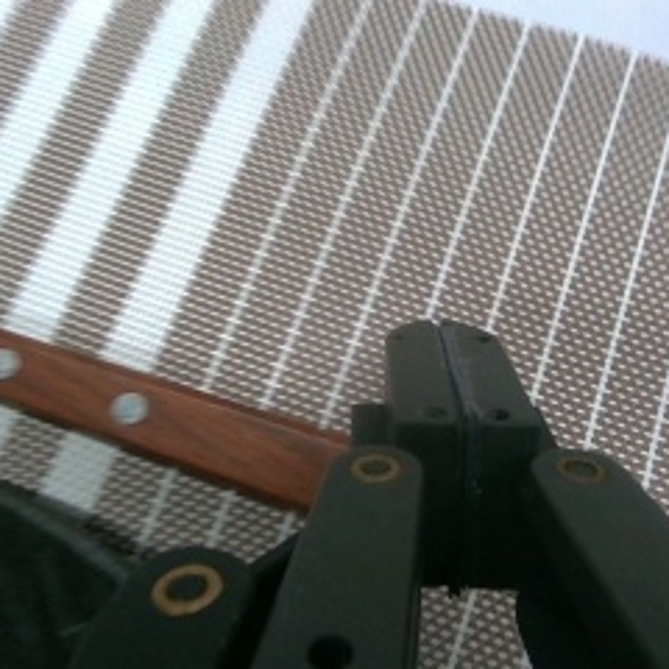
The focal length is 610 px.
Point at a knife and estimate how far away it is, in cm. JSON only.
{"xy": [249, 450], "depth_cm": 11.1}
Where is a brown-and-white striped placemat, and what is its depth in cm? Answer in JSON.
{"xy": [202, 185], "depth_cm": 13.5}
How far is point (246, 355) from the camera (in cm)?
12.6
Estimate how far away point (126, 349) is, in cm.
12.6
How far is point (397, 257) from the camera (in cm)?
13.1
